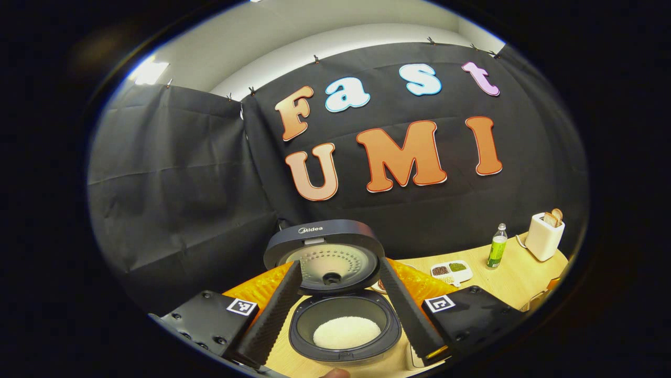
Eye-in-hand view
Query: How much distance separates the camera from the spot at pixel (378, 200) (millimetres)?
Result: around 769 mm
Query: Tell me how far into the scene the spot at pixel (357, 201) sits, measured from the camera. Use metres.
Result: around 0.818 m
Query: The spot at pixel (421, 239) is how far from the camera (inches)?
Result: around 28.0 in
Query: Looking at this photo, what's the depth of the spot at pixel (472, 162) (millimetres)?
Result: around 545 mm
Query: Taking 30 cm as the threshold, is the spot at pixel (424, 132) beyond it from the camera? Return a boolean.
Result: true
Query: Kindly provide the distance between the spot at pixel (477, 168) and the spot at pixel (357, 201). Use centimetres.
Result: around 61.1 cm
